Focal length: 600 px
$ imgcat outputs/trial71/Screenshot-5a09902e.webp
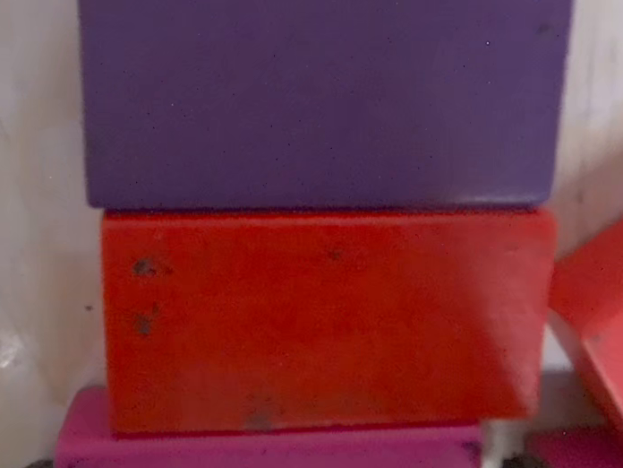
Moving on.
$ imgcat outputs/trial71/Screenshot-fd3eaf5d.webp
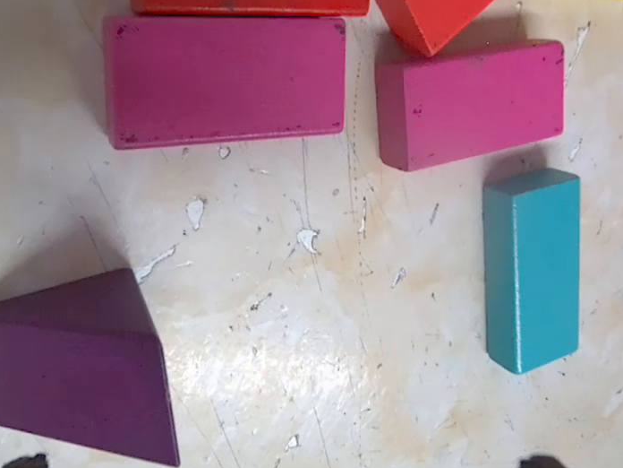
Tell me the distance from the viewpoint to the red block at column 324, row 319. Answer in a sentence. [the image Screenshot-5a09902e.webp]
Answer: Its depth is about 8.0 cm.
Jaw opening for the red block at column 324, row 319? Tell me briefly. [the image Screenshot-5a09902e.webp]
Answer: 2.9 cm wide.
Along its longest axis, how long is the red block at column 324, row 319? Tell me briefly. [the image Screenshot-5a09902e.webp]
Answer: close to 5.9 cm
